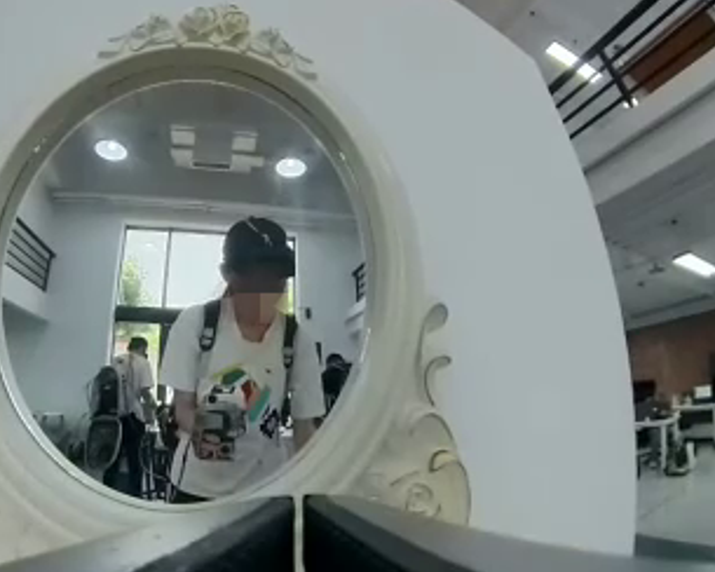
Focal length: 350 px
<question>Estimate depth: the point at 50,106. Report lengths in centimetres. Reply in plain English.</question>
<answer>32.0 centimetres or so.</answer>
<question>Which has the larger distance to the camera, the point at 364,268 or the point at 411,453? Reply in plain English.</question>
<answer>The point at 364,268, by depth.</answer>
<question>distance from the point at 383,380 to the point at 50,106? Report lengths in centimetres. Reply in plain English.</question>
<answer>Looks like 52.8 centimetres.</answer>
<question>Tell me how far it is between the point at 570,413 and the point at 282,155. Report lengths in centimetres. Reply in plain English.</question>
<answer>I get 61.0 centimetres.</answer>
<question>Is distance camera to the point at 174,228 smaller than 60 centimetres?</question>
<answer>Yes.</answer>
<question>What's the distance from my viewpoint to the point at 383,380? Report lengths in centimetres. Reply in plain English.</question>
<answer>About 38.1 centimetres from the camera.</answer>
